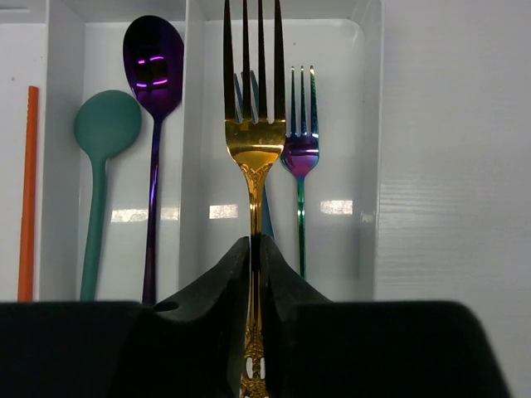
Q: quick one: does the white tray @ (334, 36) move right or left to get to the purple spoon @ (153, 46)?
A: left
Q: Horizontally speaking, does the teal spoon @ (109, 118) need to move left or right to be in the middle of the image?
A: right
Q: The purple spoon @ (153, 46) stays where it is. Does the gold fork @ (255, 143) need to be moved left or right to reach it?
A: left
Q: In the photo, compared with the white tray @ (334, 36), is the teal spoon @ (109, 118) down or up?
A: down
